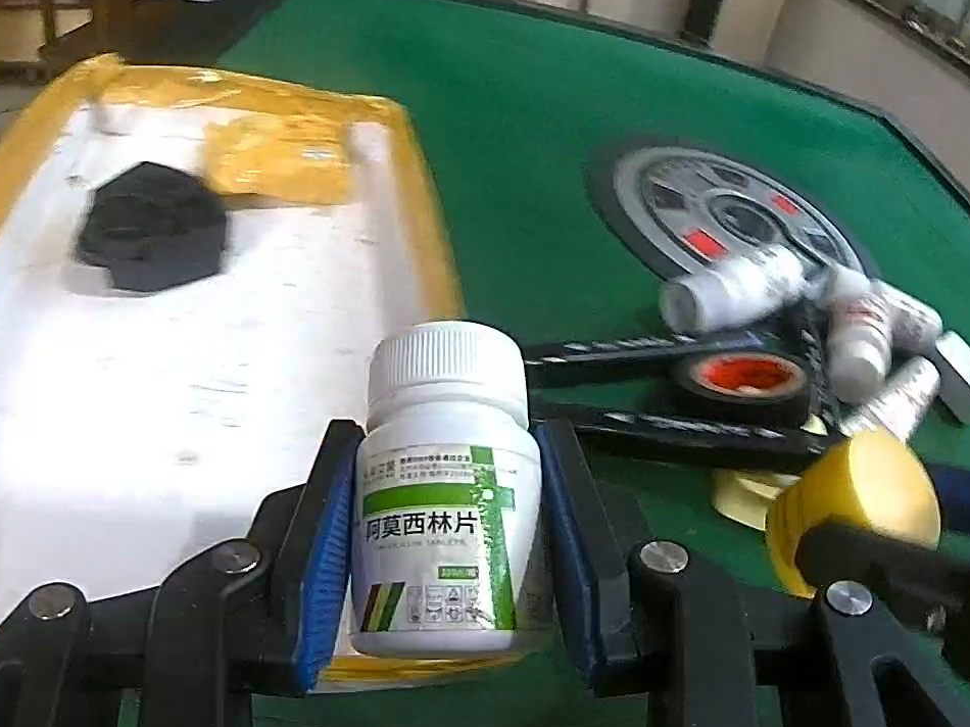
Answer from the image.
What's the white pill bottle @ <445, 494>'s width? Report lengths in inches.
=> 1.2
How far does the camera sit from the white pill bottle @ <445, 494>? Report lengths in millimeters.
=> 90
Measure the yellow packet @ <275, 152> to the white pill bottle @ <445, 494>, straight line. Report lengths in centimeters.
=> 23.8
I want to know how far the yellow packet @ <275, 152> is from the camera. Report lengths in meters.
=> 0.292
